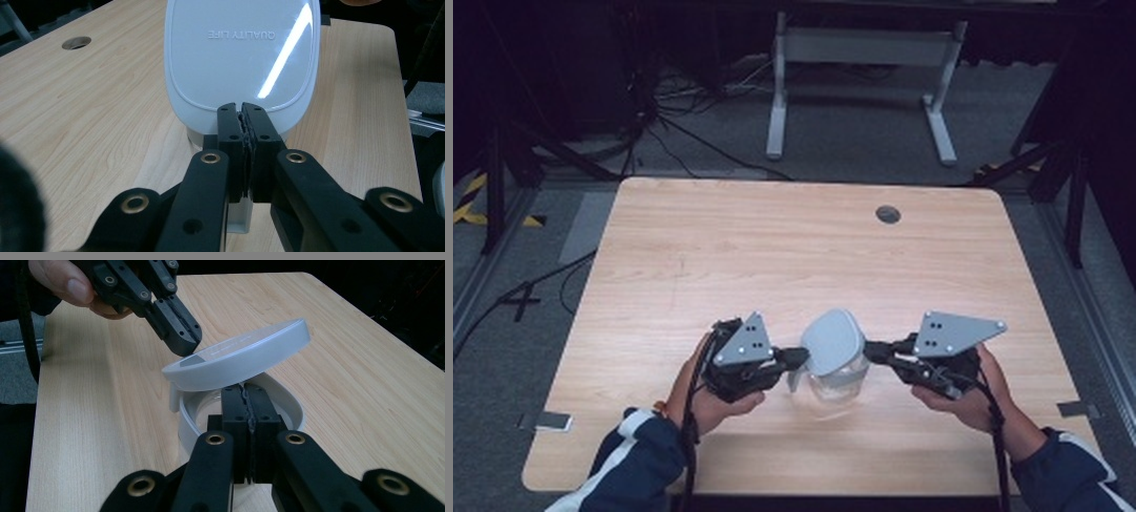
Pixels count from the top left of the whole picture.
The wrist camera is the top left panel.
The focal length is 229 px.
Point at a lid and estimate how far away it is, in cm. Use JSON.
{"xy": [241, 51], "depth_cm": 12.8}
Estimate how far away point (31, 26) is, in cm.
188.9
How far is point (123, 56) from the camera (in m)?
0.371
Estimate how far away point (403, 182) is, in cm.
20.8
